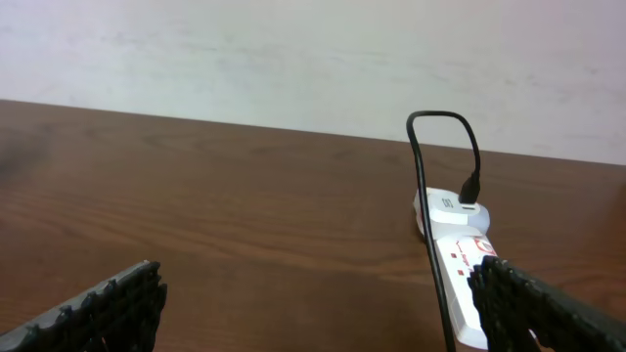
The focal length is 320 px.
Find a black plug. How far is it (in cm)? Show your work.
Location: (470, 190)
Edges: (465, 204), (476, 173)
Apparent size = √((476 − 465)² + (204 − 173)²) = 33 px
Actual size ≈ 3.6 cm
Depth = focal length × actual size ÷ apparent size = 320 × 3.6 ÷ 33 = 34.9 cm
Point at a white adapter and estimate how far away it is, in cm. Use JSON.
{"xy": [460, 220], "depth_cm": 31.9}
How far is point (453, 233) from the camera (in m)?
0.326
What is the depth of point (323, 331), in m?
0.256
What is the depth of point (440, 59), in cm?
53.1
